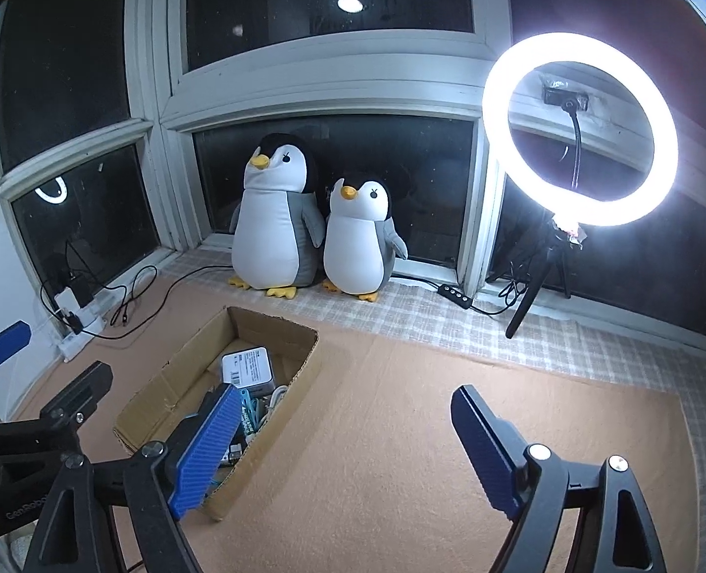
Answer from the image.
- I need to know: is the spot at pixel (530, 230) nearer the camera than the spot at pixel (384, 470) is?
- No
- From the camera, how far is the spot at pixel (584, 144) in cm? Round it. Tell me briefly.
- Maybe 34 centimeters.
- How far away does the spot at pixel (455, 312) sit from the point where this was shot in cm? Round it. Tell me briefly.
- Approximately 52 centimeters.
